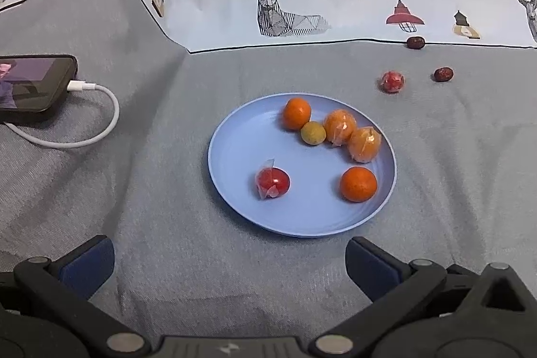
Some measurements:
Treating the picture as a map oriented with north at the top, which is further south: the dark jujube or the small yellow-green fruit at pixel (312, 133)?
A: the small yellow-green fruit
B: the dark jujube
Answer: A
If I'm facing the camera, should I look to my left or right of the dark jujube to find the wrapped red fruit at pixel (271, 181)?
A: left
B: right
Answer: B
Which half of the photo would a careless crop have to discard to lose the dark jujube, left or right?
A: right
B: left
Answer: A
